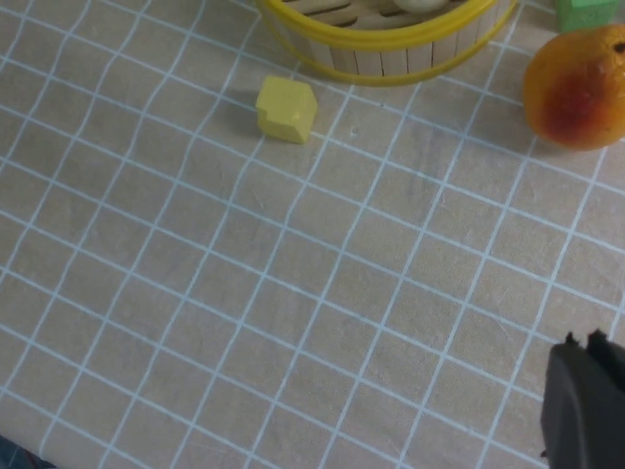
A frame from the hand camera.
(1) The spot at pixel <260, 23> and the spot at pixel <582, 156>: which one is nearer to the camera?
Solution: spot at pixel <582, 156>
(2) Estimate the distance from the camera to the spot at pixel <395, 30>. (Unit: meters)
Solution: 0.398
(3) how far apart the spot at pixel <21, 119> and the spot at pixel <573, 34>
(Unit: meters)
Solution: 0.458
